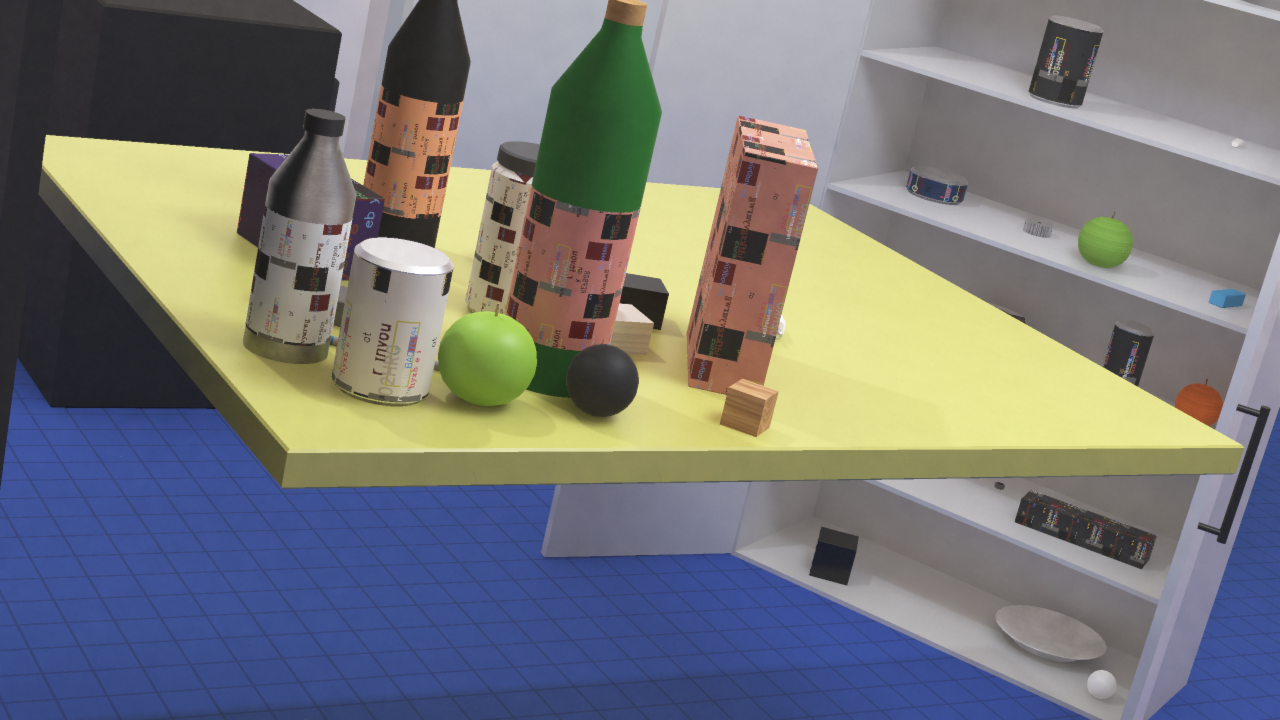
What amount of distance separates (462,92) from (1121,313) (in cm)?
138.4

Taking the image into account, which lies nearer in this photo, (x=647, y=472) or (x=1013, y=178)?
(x=647, y=472)

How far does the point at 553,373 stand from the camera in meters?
1.590

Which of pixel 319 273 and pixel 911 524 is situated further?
pixel 911 524

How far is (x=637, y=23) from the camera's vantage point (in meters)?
1.537

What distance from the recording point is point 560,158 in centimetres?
154.5

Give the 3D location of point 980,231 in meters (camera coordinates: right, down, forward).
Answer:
(0.467, -0.176, 2.768)

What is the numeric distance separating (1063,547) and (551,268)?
1426mm

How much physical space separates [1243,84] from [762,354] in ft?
4.462

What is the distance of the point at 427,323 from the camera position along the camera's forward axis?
4.866 ft

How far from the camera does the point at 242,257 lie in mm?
1762

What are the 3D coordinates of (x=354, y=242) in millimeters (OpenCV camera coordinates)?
(-248, -102, 1754)

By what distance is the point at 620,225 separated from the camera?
1565 millimetres

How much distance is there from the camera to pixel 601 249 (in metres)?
1.563

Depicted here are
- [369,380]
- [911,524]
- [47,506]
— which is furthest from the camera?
[911,524]

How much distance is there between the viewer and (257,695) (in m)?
2.333

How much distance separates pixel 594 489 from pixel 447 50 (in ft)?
3.792

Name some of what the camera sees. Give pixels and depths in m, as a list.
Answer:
- box (750, 254): 1.655 m
- cube (749, 407): 1.606 m
